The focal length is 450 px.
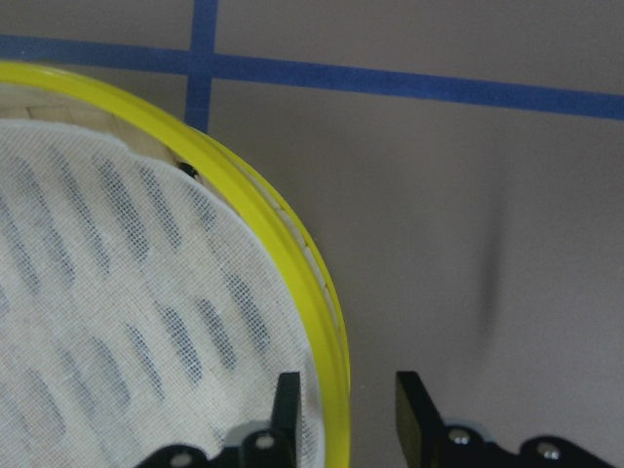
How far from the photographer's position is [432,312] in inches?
7.32

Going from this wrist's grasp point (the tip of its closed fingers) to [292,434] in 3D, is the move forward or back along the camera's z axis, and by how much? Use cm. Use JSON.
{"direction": "back", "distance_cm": 4.7}

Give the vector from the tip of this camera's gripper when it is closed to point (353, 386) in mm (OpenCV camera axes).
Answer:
(4, 5, 29)

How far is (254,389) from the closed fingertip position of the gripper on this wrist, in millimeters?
34

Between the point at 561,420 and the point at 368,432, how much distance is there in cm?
8.0

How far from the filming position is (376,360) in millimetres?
188

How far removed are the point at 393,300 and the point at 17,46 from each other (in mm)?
190

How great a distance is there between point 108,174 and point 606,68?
0.197 meters

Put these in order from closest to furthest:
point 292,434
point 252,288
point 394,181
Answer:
point 292,434, point 252,288, point 394,181

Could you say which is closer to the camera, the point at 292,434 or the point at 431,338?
the point at 292,434

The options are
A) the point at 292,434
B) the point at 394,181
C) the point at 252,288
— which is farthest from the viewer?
the point at 394,181

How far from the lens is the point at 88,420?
0.558 ft

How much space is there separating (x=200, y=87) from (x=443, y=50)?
100mm

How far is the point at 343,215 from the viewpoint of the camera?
0.608 ft

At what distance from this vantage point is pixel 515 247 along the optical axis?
7.23 inches

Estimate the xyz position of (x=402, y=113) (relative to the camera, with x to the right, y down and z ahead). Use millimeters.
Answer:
(34, -48, 183)

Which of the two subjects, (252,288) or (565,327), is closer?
(252,288)

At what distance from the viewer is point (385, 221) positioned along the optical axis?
18.5 centimetres

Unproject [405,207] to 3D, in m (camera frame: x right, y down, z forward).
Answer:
(0.036, -0.010, 0.184)

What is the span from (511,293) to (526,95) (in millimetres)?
81

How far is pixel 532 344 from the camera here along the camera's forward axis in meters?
0.185

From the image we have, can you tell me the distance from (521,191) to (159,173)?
0.140 metres

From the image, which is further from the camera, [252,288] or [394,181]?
[394,181]

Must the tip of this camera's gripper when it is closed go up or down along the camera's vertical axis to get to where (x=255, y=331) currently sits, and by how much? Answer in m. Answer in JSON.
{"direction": "up", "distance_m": 0.024}

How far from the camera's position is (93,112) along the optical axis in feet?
0.478

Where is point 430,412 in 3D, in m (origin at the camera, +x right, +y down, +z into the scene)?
(0.030, 0.048, 0.120)

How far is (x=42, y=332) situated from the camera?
16.9 centimetres
